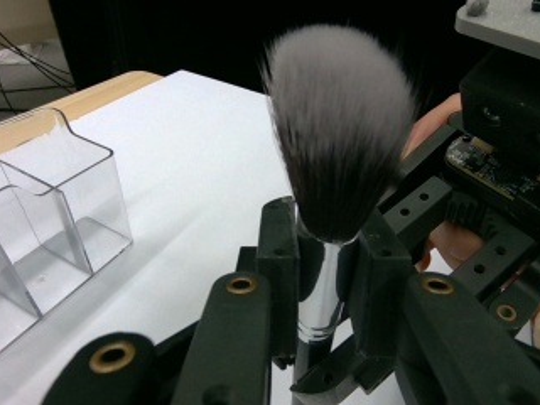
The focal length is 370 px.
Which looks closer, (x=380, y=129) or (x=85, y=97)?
(x=380, y=129)

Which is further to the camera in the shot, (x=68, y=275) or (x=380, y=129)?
(x=68, y=275)

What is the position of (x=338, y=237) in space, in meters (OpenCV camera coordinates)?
(0.014, 0.007, 0.073)

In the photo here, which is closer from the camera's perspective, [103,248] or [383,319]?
[383,319]

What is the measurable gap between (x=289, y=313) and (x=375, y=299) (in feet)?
0.059

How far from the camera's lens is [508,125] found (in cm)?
10.8

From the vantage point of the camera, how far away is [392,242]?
7.5 centimetres

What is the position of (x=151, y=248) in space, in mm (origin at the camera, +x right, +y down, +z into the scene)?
(-95, 37, 298)

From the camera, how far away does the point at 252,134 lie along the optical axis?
1.470 feet

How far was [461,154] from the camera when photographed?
13.4 centimetres

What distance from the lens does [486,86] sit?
0.340 ft

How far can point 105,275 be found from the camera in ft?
0.903

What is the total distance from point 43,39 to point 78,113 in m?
1.343

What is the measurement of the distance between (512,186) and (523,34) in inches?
2.08

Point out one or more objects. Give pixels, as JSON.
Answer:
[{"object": "soft-bristled makeup brush", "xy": [340, 127]}, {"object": "clear organizer", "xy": [21, 245]}]

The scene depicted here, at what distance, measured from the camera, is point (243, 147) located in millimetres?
423

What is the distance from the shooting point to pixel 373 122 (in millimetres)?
60

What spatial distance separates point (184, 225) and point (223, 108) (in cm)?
22.6
